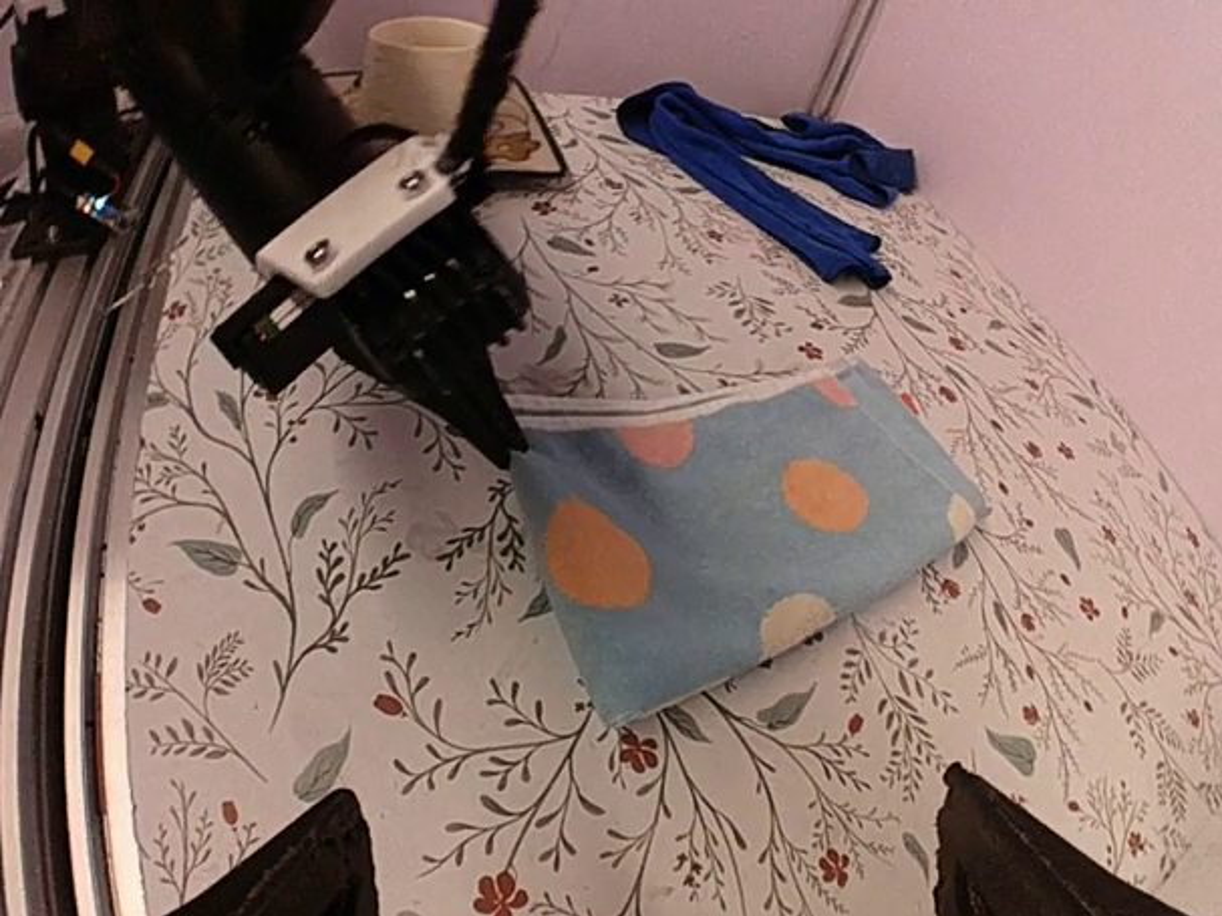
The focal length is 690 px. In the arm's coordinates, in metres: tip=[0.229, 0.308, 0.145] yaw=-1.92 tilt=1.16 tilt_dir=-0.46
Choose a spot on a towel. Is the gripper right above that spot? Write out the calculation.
Towel: at (705, 534)
Going straight down, the gripper lands at: (553, 902)
Error right in the picture ≈ 0.056 m
Error up in the picture ≈ 0.150 m
Picture right, in the arm's axes = (cos(yaw), sin(yaw)) = (cos(-1.92), sin(-1.92)) = (-0.342, -0.940)
Picture up, in the arm's axes = (-sin(yaw), cos(yaw)) = (0.940, -0.342)
Move = error right · picture right + error up · picture up = 0.056 · (-0.342, -0.940) + 0.150 · (0.940, -0.342) = (0.122, -0.104) m
Target = tip + move = (0.229, 0.308) + (0.122, -0.104) = (0.351, 0.204) m
Length of the move = √(0.122² + (-0.104)²) = 0.160 m
Lined up (within 0.02 m)? 0.160 ≥ 0.02, so no
